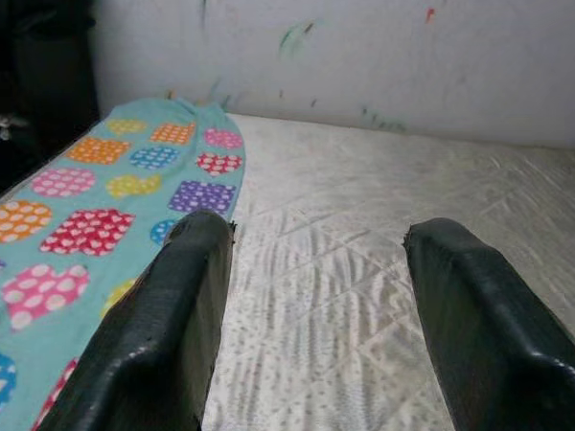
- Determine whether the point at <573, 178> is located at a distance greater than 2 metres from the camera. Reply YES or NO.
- NO
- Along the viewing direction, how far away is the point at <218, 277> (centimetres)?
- Close to 8.3 centimetres.
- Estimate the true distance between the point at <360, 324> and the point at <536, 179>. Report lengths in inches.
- About 34.3 inches, straight-line.
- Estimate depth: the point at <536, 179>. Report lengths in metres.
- I'd say 1.146 metres.
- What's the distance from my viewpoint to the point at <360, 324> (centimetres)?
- The depth is 60.7 centimetres.
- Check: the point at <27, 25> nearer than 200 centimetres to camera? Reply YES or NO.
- YES
